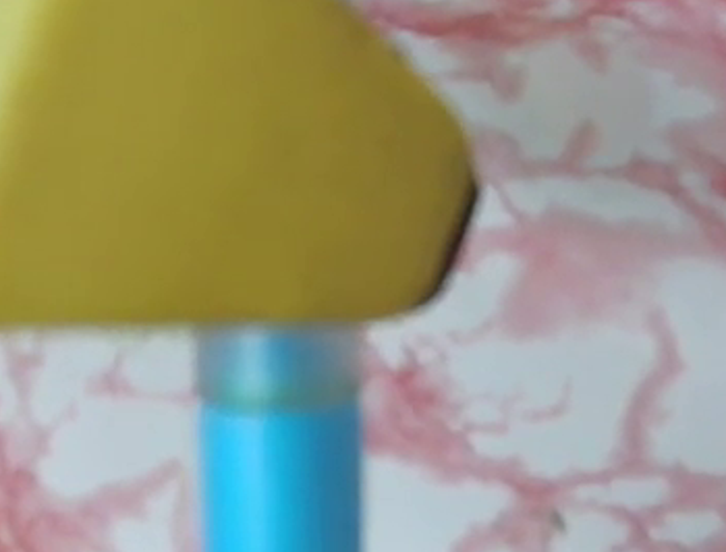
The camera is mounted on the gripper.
Query: What is the distance between the camera and pixel 517,476?
Result: 10.4 in
Query: Need depth of the blue pen seen at 281,548 from the camera.
Result: 2.7 in
Query: camera to pixel 46,115 distance pls
Result: 1.8 in
